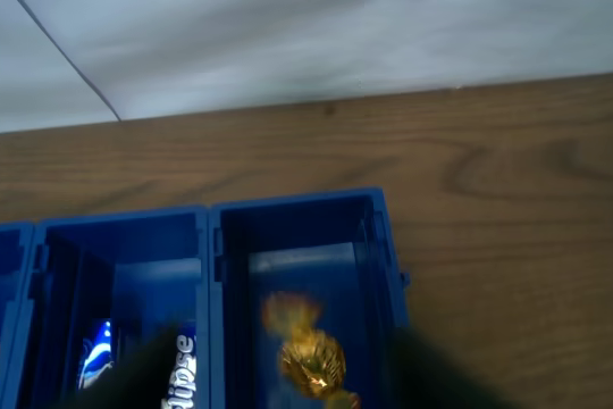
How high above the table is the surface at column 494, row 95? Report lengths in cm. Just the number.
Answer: 0.0
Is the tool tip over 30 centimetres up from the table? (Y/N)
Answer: N
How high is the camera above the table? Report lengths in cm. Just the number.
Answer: 27.5
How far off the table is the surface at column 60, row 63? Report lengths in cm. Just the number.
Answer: 8.5
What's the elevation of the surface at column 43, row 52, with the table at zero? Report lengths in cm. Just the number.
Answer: 9.6
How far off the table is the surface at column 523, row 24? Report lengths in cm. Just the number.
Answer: 8.5
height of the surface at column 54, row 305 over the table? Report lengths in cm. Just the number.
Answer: 6.8
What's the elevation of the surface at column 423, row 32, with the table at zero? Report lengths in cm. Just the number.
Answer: 8.6
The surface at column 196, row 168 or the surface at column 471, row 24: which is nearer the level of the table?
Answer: surface at column 196, row 168
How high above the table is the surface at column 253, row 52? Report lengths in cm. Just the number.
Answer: 8.2
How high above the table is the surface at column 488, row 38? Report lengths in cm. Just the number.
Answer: 7.4
